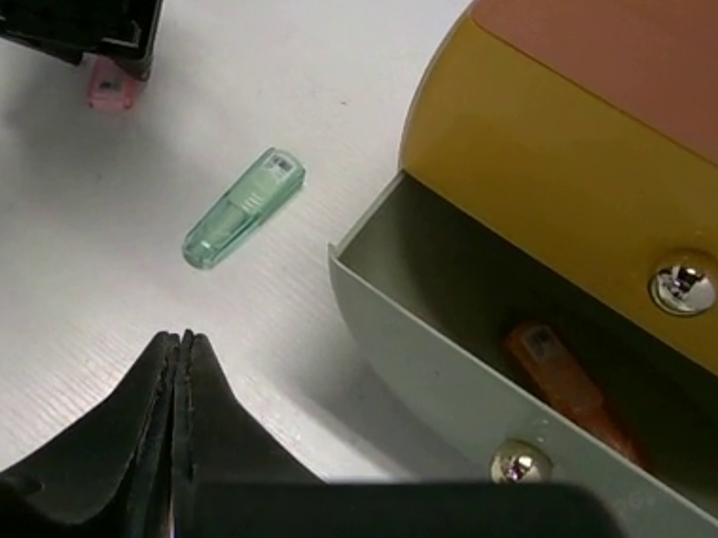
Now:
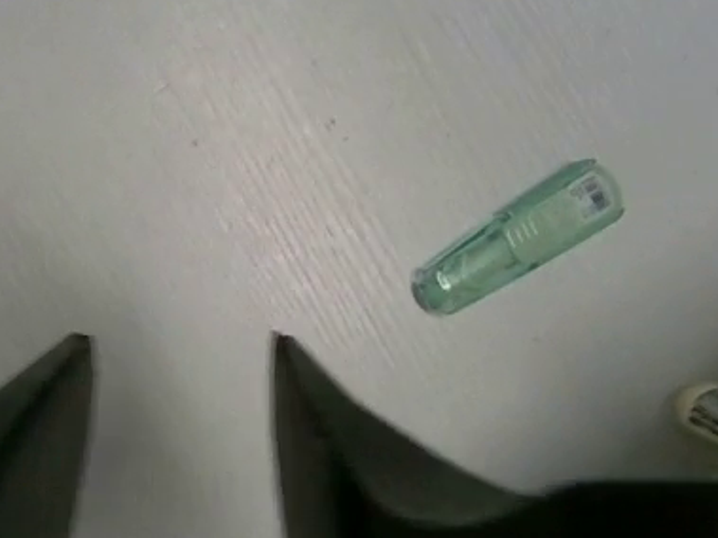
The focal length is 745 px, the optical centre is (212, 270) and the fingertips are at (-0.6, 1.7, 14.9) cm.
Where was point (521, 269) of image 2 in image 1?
[251, 220]
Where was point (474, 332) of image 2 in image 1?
[238, 276]
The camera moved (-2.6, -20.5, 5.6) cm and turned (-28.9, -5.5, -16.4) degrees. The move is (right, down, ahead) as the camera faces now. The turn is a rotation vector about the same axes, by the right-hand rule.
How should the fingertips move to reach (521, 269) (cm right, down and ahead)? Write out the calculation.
Match in image 1: (251, 220)
Lens distortion: small
With the camera's turn undone = (251, 220) rotated by (28.9, 5.5, 16.4) degrees = (414, -177)
Parallax in y = -177 − 269 = -446 px
Pixels from centre = -177 − 270 = -447 px
Depth = (focal length × move down − pixels from centre × move ahead) ÷ parallax = (745 × (-20.5) − (-447) × 5.6) ÷ (-446) = (-15272.5 − (-2503.2)) ÷ (-446) = -12769.3 ÷ (-446) = 28.6 cm
Right of the camera = (x − centre x) × depth ÷ focal length = (521 − 212) × 28.6 ÷ 745 = 11.9 cm
Down from the camera = (y − centre y) × depth ÷ focal length = (269 − 270) × 28.6 ÷ 745 = 0.0 cm
Offset = (right, down, depth) − fingertips = (11.9, 0.0, 28.6) − (-0.6, 1.7, 14.9) = (12.5, -1.7, 13.7) cm
Would the fingertips close on that exact spot? no
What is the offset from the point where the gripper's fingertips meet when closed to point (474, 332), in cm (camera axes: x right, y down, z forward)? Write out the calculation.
Match in image 1: (238, 276)
Lens distortion: small
With the camera's turn undone = (238, 276) rotated by (28.9, 5.5, 16.4) degrees = (375, -109)
Parallax in y = -109 − 332 = -441 px
Pixels from centre = -109 − 270 = -379 px
Depth = (focal length × move down − pixels from centre × move ahead) ÷ parallax = (745 × (-20.5) − (-379) × 5.6) ÷ (-441) = (-15272.5 − (-2122.4)) ÷ (-441) = -13150.1 ÷ (-441) = 29.8 cm
Right of the camera = (x − centre x) × depth ÷ focal length = (474 − 212) × 29.8 ÷ 745 = 10.5 cm
Down from the camera = (y − centre y) × depth ÷ focal length = (332 − 270) × 29.8 ÷ 745 = 2.5 cm
Offset = (right, down, depth) − fingertips = (10.5, 2.5, 29.8) − (-0.6, 1.7, 14.9) = (11.1, 0.8, 14.9) cm
Would the fingertips close on that exact spot? no
